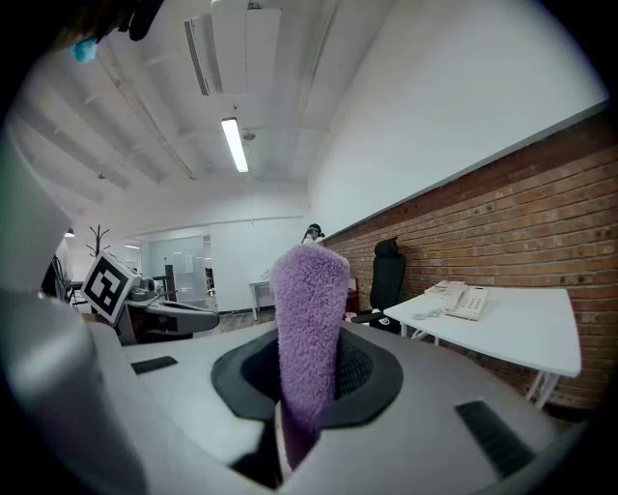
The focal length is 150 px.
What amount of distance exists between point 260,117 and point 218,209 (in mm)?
2296

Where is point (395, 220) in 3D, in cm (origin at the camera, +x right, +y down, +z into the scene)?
(82.3, -24.3, 128.3)

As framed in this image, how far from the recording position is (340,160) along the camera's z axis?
188.3cm

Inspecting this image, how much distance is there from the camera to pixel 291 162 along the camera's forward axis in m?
2.932

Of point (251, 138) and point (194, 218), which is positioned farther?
point (194, 218)

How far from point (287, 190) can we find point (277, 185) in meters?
0.293

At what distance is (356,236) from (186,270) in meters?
3.788

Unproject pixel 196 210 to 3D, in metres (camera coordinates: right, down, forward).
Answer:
(-2.780, -0.876, 2.991)

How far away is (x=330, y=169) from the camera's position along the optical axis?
7.331ft

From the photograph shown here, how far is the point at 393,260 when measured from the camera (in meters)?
1.121

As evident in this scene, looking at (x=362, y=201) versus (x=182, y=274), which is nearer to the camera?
(x=362, y=201)

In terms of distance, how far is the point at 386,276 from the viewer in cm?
117.9

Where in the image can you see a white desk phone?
[466,301]

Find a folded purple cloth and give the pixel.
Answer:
(310, 329)

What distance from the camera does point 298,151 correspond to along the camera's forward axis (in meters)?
2.584

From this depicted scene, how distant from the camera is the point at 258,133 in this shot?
203.9 cm

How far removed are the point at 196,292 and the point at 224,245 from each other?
136.2 centimetres

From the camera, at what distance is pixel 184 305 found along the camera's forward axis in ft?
0.625

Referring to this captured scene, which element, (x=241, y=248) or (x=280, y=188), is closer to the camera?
(x=241, y=248)
